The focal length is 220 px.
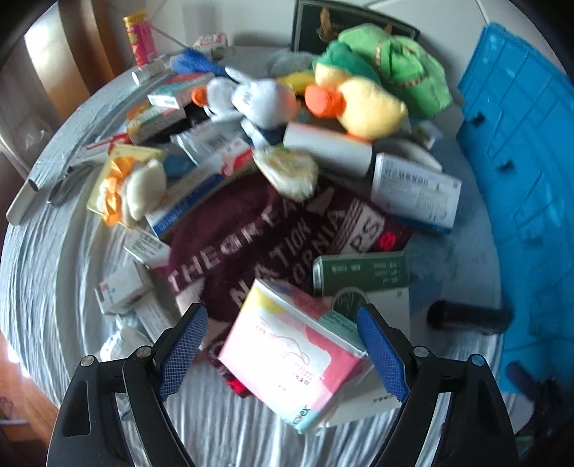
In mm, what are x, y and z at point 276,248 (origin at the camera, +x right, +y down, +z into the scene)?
(-6, 2, 171)

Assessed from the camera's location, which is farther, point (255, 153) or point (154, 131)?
point (154, 131)

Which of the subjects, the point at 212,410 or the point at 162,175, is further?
the point at 162,175

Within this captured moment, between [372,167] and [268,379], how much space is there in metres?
0.223

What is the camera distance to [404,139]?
0.237 meters

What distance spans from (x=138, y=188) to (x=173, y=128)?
133 millimetres

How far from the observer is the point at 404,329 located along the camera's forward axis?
14.5 cm

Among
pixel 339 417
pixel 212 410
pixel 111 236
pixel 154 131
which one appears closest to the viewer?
pixel 339 417

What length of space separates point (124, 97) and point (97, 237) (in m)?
0.381

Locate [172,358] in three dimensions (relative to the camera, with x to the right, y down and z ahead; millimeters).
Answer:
(-43, 44, 71)

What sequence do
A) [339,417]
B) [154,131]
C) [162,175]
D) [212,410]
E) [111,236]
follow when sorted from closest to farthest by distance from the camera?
[339,417] < [212,410] < [162,175] < [111,236] < [154,131]

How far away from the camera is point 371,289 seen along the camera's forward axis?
152 millimetres

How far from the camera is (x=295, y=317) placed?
108 mm

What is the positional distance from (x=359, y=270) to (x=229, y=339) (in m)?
0.103

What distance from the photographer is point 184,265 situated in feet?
0.531

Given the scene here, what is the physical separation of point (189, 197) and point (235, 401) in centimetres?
19.4

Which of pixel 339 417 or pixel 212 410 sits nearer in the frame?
pixel 339 417

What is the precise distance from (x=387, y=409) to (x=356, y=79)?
12.71 inches

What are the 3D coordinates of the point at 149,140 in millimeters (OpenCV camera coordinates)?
(-181, -141, 236)

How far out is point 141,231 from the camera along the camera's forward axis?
192 mm

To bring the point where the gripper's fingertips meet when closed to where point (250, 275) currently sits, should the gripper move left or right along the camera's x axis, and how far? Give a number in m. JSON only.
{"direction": "left", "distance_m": 0.024}

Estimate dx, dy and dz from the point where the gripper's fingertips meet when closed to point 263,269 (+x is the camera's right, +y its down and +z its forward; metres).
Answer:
(-0.015, -0.016, 0.035)

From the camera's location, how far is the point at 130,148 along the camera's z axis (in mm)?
214

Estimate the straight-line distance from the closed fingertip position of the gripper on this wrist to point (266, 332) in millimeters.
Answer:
22

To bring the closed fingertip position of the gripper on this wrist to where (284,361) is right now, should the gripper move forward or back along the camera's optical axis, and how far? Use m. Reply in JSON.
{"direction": "back", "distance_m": 0.024}

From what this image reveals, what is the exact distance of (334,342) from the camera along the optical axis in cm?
9.5

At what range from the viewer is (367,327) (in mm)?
95
